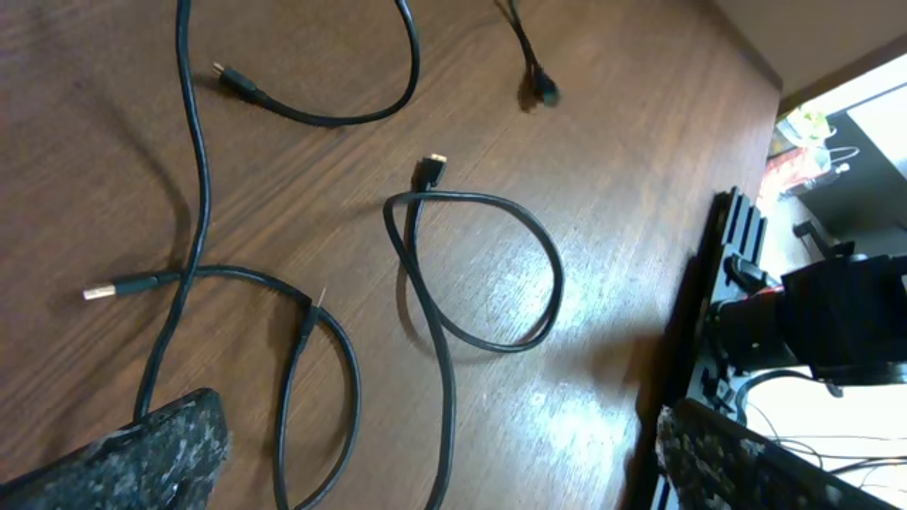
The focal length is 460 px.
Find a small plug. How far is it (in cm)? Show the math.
Position in the image: (228, 75)
Edges: (213, 67), (262, 100)
Apparent span = √((262 - 213)² + (100 - 67)²) = 59 px
Actual span ≈ 3.8 cm
Depth = focal length · actual span / apparent span = 460 · 3.8 / 59 = 29.6 cm
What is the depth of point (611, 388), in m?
0.374
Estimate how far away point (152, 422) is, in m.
0.074
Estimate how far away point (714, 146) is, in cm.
56.9
